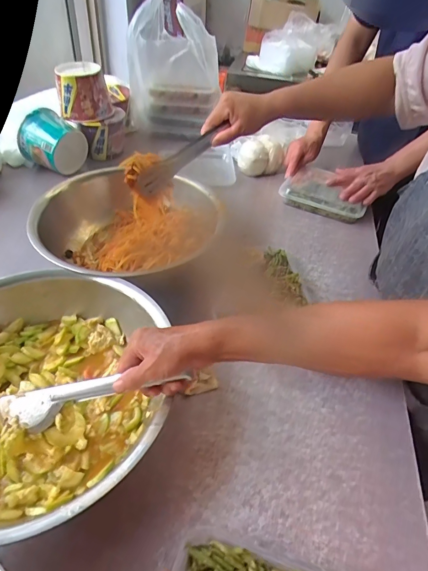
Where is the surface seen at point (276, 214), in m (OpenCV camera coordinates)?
(0.150, -0.169, 0.871)

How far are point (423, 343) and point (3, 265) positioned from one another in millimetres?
739

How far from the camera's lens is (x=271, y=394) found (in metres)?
0.559

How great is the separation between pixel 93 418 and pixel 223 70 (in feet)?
7.487

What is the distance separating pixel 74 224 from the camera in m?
0.730

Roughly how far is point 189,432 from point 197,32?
1.076 m

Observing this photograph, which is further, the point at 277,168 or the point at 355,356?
the point at 277,168

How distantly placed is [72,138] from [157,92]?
31.6 cm

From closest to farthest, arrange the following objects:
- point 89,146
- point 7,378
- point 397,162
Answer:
point 7,378
point 397,162
point 89,146

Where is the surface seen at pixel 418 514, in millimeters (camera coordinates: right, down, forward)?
(254, 284, 451)

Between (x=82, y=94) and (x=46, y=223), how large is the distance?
44.2 centimetres

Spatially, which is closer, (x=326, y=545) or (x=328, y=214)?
(x=326, y=545)

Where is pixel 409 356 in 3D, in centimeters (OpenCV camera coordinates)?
(17.0, 6.2, 31.6)

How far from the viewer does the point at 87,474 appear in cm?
43.6

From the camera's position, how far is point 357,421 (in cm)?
52.7

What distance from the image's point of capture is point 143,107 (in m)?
1.090

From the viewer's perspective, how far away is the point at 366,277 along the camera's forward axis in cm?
72.5

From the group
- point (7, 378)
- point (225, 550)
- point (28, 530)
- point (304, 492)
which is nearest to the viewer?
point (28, 530)

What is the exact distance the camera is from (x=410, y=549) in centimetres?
42.0

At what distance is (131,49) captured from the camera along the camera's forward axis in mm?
1002

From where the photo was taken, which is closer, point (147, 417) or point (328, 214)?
point (147, 417)

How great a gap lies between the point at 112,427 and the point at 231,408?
0.550 ft

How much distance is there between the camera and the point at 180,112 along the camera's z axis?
1.109 meters
